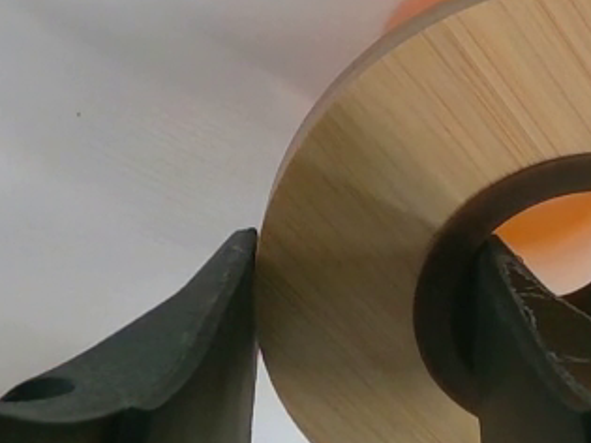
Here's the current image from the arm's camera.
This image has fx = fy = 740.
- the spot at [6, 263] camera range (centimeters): 33.4
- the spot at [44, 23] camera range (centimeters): 28.5
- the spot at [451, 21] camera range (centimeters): 11.4
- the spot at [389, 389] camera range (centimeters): 14.4
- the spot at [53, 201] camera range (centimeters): 31.7
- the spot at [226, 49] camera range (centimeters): 27.4
